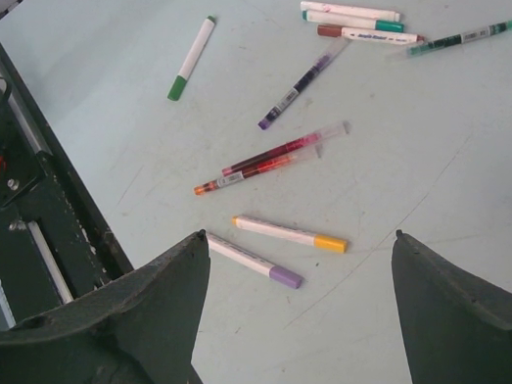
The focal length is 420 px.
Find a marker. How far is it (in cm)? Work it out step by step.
Position in the image: (207, 28)
Edge pixels: (172, 99), (212, 16)
Span in the image = sqrt((212 - 172)^2 + (99 - 16)^2) = 92 px
Actual span: about 12.3 cm
Depth = focal length * actual span / span in the image = 420 * 12.3 / 92 = 56.2 cm
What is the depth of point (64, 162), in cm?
54.6
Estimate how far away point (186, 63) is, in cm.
53.1
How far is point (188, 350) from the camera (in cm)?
12.2
